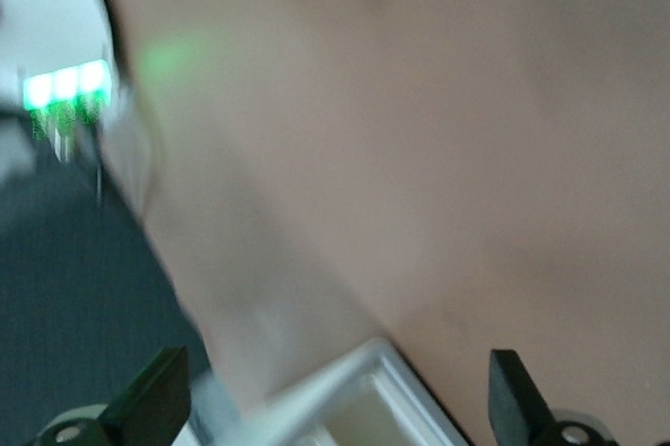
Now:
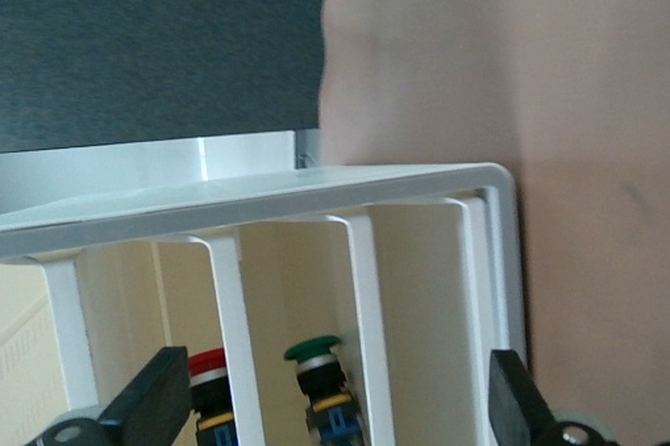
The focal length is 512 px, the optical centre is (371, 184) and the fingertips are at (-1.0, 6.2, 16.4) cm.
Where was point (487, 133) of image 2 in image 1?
[356, 321]
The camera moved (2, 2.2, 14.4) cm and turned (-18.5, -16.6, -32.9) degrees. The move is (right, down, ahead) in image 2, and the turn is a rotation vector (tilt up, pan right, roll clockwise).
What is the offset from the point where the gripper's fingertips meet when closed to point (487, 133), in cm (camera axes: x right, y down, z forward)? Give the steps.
In image 1: (356, 321)
Lens distortion: small
Without the rotation = (356, 321) rotated by (18.5, 16.6, 32.9) degrees = (473, 174)
Parallax in y = 174 - 133 = 41 px
Pixels from centre = 174 - 184 = -10 px
Depth = (focal length × move down - pixels from centre × move ahead) / parallax = (512 × 2.2 - (-10) × 14.4) / 41 = (1126.4 - (-144)) / 41 = 1270.4 / 41 = 31.0 cm
Right of the camera = (x - centre x) × depth / focal length = (487 - 371) × 31.0 / 512 = 7.0 cm
Down from the camera = (y - centre y) × depth / focal length = (133 - 184) × 31.0 / 512 = -3.1 cm
Offset = (right, down, depth) - fingertips = (7.0, -3.1, 31.0) - (-1.0, 6.2, 16.4) = (8.0, -9.3, 14.6) cm
Would the fingertips close on that exact spot? no
